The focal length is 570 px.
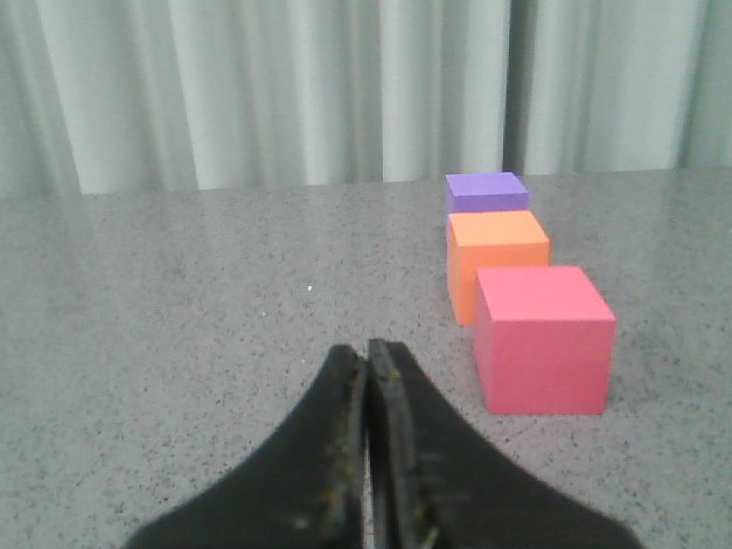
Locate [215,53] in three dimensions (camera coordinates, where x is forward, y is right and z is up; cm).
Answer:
(64.7, -17.2, 25.3)

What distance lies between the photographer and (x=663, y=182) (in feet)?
2.100

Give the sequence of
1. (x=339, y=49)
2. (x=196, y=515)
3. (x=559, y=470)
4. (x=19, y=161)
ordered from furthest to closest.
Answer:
(x=19, y=161) → (x=339, y=49) → (x=559, y=470) → (x=196, y=515)

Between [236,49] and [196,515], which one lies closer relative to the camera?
[196,515]

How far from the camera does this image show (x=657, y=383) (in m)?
0.328

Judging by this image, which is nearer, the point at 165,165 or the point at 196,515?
the point at 196,515

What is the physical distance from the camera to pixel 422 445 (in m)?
0.078

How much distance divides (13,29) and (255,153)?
301mm

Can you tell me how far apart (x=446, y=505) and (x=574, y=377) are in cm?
25.4

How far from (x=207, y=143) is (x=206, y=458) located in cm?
47.4

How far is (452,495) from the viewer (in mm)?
66

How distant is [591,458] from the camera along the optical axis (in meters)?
0.280

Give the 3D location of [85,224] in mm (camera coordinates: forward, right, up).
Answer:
(609, -297, 53)

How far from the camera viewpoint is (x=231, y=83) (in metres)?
0.669

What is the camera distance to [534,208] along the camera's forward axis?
0.589 m

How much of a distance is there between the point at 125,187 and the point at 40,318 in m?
0.323

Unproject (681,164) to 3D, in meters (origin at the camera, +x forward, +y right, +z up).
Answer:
(0.722, 0.397, 0.139)

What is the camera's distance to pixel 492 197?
18.20 inches

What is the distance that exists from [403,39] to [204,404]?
0.469 m

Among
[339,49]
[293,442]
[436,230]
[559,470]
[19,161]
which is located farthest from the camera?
[19,161]

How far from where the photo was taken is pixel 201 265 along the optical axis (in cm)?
50.0

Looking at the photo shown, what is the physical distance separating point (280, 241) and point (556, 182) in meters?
0.333
